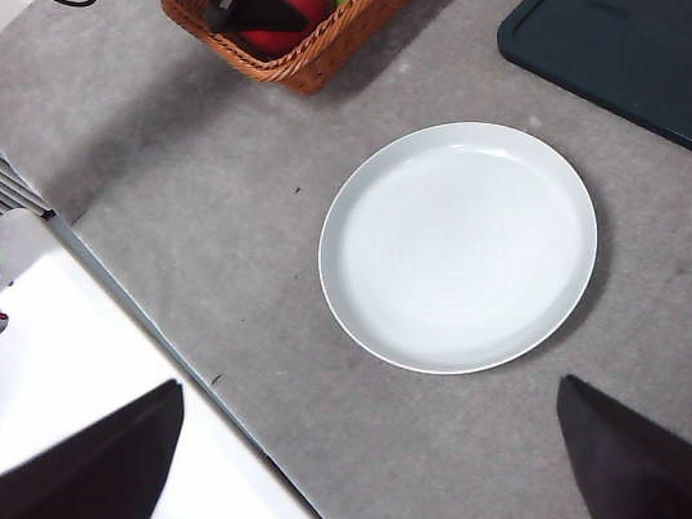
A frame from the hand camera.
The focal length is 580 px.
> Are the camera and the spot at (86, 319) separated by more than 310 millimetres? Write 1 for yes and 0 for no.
1
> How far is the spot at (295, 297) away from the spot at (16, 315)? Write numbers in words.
two hundred fifty-six millimetres
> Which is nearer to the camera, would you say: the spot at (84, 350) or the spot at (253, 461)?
the spot at (253, 461)
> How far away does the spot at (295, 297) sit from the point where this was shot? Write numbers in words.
four hundred twenty-six millimetres
